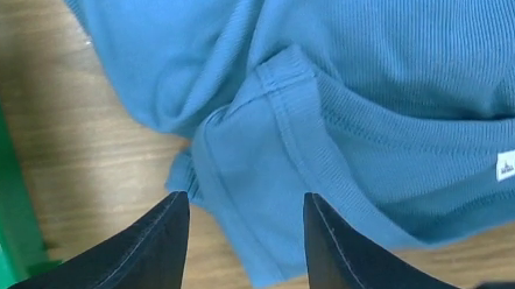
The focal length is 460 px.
<question>Which side of the small white tag at (507, 159) is its far side from the gripper, right or left, as the camera sees it?</question>
<answer>right</answer>
<question>If the bright blue garment at (397, 40) were pushed to the left in the image, would it end up nearer the photo's centre?</question>
<answer>yes</answer>
